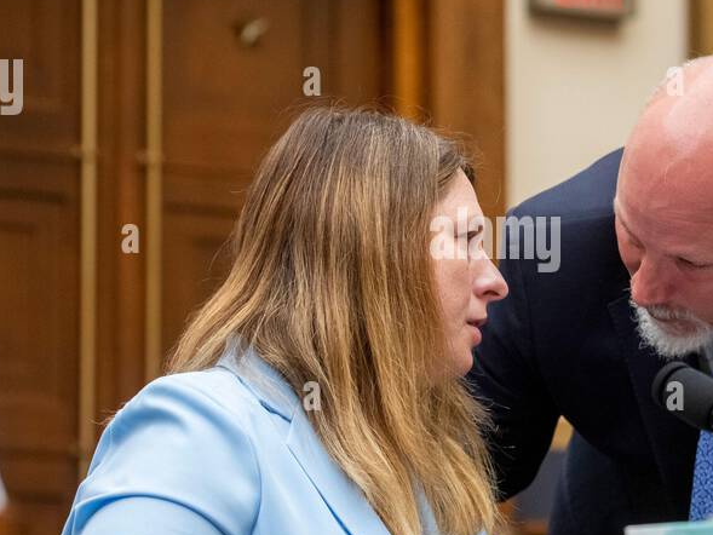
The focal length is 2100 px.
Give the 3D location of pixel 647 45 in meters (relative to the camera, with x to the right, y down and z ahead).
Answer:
(1.02, -0.78, 7.37)

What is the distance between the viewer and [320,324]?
2304mm

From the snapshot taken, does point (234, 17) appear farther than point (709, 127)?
Yes

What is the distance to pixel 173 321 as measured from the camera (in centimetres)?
679

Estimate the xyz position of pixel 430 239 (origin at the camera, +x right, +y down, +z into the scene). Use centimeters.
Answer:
(8, -3, 239)

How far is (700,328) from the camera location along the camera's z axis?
8.82 ft

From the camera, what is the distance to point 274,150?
245 centimetres

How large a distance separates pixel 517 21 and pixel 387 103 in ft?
1.78

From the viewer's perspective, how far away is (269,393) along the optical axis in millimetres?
2238

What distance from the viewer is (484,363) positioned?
3.00m

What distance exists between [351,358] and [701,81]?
64 centimetres

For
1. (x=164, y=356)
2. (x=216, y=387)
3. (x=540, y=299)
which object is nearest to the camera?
(x=216, y=387)

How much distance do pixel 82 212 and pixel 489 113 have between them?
1.40 meters

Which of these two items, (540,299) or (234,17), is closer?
(540,299)

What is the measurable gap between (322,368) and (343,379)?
27mm

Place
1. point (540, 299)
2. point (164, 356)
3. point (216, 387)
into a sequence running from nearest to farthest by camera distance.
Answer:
1. point (216, 387)
2. point (540, 299)
3. point (164, 356)

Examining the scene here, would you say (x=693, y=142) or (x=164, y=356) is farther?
(x=164, y=356)

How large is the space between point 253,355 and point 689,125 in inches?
24.8

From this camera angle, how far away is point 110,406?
21.6 feet

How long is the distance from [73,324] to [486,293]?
4.30 metres

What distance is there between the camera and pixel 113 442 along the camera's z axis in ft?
6.97

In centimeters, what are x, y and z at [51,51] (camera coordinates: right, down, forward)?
(-96, -68, 672)

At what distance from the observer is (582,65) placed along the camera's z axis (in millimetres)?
7295
